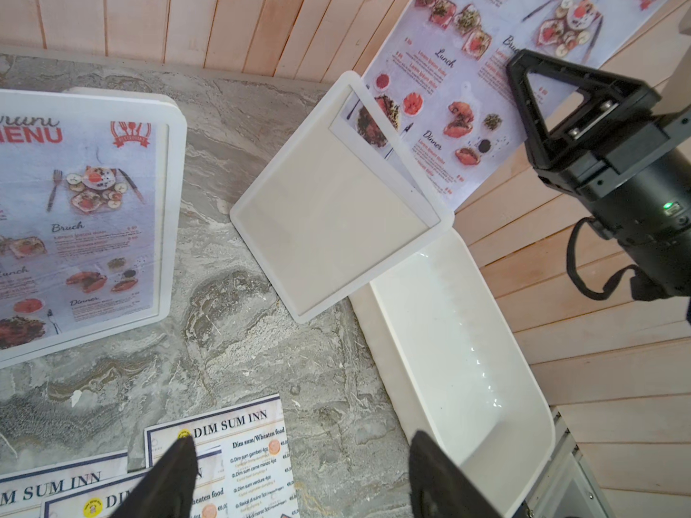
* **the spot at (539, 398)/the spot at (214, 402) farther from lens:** spot at (539, 398)
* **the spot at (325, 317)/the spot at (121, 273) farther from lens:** spot at (325, 317)
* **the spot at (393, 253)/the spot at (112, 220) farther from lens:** spot at (393, 253)
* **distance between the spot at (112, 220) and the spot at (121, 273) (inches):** 2.2
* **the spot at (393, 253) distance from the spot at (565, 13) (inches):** 7.8
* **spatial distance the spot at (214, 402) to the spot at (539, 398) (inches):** 18.6
